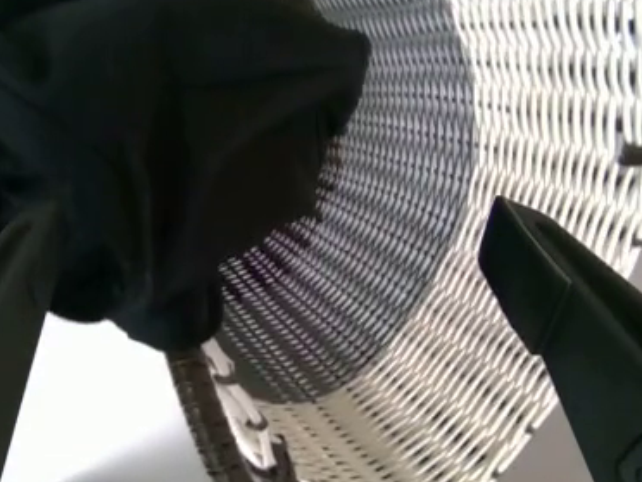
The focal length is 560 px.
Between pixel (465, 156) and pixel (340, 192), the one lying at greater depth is pixel (340, 192).
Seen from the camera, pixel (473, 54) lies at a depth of 432 millimeters.
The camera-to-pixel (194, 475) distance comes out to 865 millimeters.
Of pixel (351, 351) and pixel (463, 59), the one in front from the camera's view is pixel (463, 59).
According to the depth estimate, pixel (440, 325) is 515 millimeters from the camera.
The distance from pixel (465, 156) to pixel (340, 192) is 152 millimeters.
